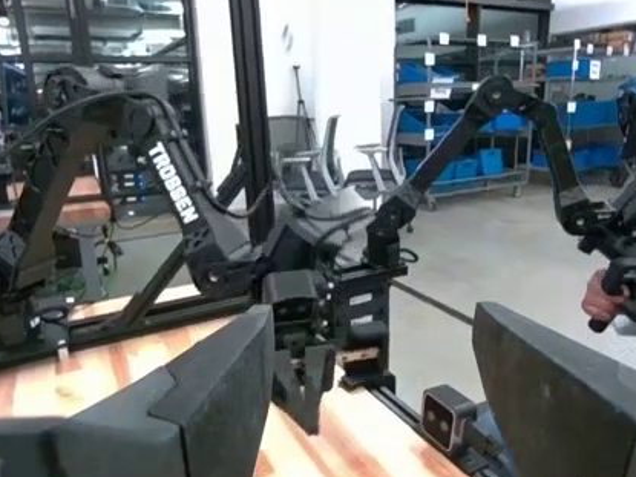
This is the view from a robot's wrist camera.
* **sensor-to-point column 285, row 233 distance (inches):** 20.8
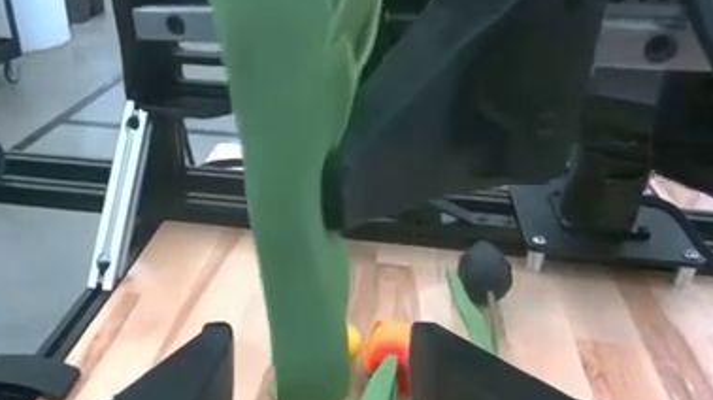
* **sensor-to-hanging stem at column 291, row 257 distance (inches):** 3.2
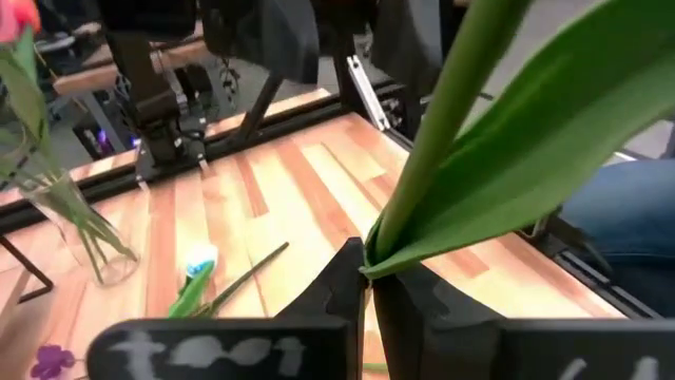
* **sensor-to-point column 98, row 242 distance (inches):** 15.8
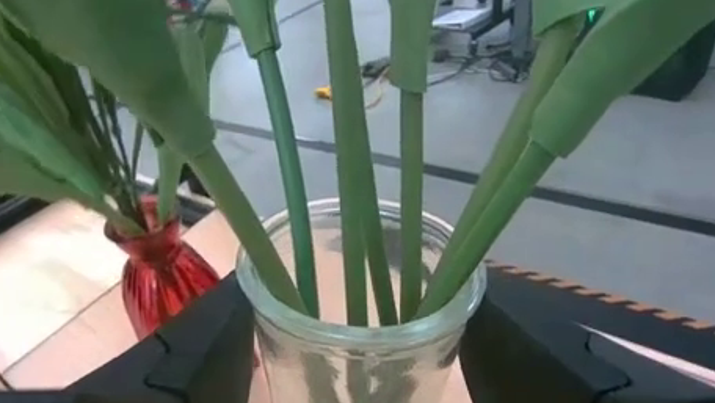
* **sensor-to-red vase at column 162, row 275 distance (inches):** 9.4
